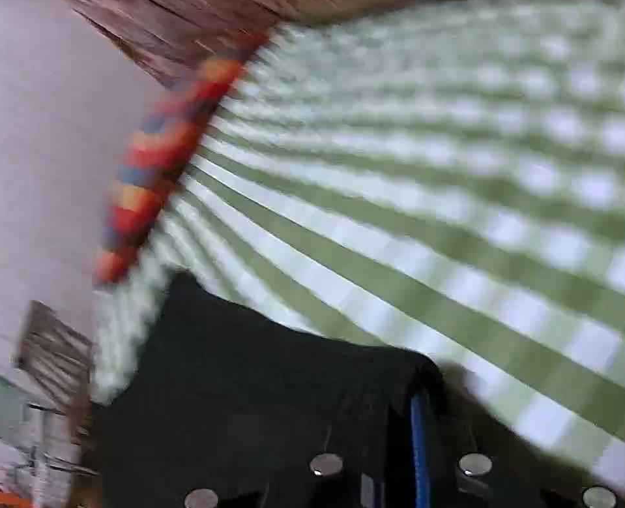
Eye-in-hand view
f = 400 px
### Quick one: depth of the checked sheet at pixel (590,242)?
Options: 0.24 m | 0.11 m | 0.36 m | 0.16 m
0.11 m

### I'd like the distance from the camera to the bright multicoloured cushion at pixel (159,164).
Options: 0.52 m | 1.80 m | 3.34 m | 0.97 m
0.52 m

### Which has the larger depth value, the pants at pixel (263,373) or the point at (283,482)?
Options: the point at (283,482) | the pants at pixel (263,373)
the pants at pixel (263,373)

